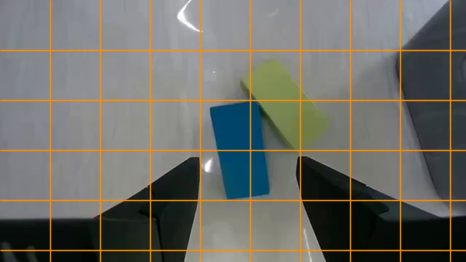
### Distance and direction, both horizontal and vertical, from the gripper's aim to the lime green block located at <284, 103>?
Right by 2.3cm and up by 1.8cm

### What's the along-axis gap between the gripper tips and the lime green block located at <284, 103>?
5.4cm

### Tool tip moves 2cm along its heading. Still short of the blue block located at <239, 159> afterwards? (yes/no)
Yes

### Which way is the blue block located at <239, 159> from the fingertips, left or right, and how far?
Left by 0.6cm

